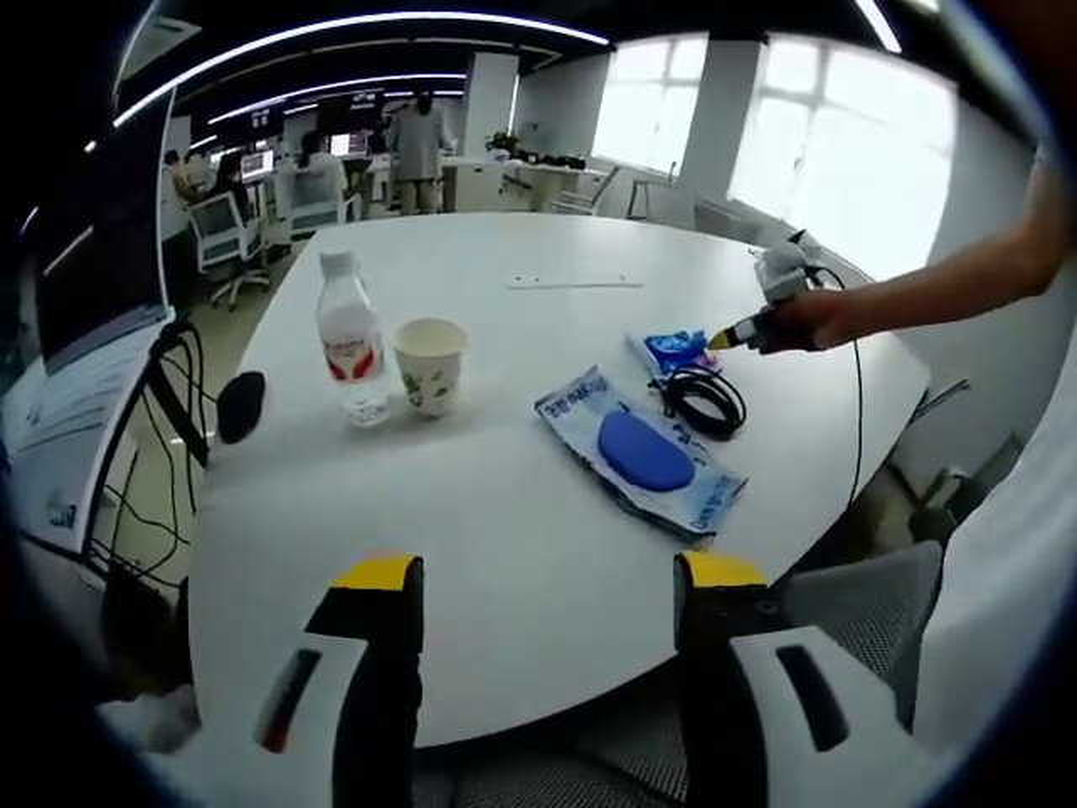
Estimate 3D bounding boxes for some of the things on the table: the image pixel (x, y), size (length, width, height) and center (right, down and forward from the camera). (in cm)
- blue and white packet: [576, 409], [20.8, 12.7, 2.4], [10.3, 4.6, 33.9] cm

